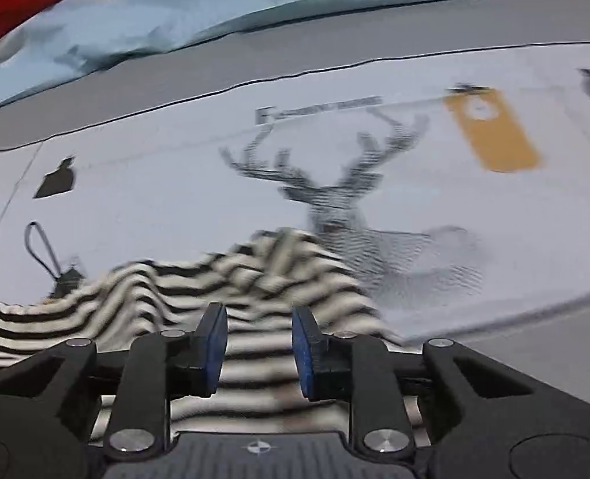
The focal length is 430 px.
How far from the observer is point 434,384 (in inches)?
3.20

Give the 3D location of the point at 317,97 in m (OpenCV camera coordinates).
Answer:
(0.024, -0.143, 0.422)

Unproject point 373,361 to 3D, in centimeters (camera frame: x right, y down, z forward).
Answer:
(1.7, 2.6, 8.8)

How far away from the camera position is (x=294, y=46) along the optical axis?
50.3cm

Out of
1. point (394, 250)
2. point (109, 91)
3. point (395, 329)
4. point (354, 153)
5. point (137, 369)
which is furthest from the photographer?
point (109, 91)

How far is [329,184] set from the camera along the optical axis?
1.129ft

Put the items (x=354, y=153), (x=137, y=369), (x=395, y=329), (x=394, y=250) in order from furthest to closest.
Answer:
1. (x=354, y=153)
2. (x=394, y=250)
3. (x=395, y=329)
4. (x=137, y=369)

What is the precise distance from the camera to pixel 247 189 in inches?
14.13

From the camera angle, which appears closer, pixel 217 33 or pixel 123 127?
pixel 123 127

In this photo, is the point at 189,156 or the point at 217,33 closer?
the point at 189,156

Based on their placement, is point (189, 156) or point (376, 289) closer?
point (376, 289)

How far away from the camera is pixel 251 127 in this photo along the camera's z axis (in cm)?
41.1

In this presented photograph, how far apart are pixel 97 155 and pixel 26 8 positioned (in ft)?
1.42

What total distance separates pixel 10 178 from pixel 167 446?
0.53 m

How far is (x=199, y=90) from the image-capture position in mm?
480

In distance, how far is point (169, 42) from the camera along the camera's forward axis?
0.57 meters

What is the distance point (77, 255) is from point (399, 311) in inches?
10.75

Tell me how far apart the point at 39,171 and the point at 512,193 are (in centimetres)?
49.7

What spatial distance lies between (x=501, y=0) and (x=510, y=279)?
1.539 feet

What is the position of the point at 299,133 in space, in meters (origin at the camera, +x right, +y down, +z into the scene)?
(0.005, -0.098, 0.391)

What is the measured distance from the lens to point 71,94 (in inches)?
22.25

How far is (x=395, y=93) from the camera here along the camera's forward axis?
40.3 cm

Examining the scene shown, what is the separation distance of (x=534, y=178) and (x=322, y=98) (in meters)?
0.22
